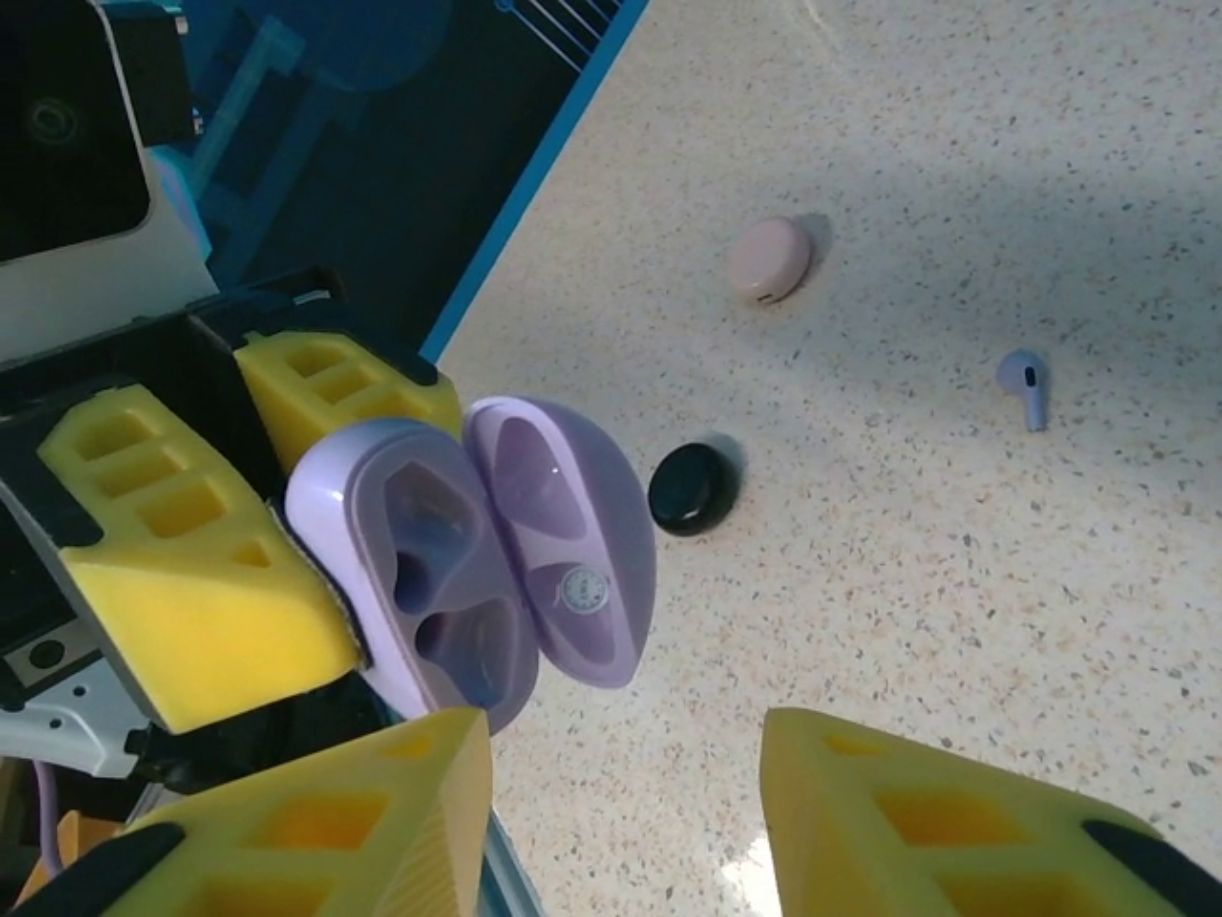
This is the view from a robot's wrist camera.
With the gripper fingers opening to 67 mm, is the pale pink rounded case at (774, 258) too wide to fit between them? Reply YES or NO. NO
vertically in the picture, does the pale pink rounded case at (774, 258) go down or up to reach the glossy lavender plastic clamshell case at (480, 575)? down
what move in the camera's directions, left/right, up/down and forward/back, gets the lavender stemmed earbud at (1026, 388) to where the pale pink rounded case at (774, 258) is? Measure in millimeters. left: 70, up: 80, forward: 115
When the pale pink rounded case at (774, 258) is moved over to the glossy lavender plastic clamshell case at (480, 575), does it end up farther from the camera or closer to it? closer
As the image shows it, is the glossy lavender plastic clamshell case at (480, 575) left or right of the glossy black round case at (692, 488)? left
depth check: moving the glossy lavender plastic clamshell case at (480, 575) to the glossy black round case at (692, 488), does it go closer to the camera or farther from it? farther
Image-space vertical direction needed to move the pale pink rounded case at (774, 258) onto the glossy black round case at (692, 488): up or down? down
